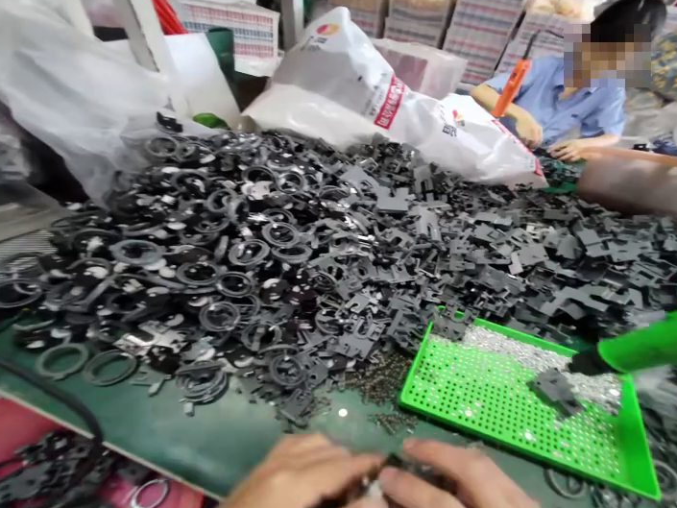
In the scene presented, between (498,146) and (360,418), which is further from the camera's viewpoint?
(498,146)

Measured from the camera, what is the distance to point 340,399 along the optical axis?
342 millimetres

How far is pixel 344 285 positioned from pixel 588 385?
0.329m

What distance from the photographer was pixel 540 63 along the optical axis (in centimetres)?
84.0

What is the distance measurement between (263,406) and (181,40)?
25.28 inches

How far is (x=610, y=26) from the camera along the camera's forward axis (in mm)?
630

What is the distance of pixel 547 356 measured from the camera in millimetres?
354

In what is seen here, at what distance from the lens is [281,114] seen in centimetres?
51.3

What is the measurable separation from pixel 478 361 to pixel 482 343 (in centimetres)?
2.9

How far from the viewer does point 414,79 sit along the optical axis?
1.750 m

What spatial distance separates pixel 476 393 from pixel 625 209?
53.5 centimetres

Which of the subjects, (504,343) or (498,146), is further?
(498,146)

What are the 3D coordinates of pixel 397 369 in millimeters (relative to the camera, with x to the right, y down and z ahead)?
(71, 173, 355)

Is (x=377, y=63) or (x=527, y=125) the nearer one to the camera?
(x=377, y=63)

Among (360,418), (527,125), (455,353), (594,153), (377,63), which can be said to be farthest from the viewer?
(527,125)

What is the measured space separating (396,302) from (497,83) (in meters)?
1.036

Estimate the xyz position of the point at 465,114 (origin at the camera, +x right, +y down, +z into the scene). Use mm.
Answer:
(313, -457, 668)

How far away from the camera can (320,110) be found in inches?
19.92

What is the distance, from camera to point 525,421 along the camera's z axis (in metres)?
0.311

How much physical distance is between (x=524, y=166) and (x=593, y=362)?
1.819ft

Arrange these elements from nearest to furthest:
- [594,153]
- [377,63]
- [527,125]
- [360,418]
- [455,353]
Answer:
[360,418]
[455,353]
[594,153]
[377,63]
[527,125]

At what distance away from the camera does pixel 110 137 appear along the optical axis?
1.261ft

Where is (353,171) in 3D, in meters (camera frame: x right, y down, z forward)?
(0.028, -0.172, 0.461)
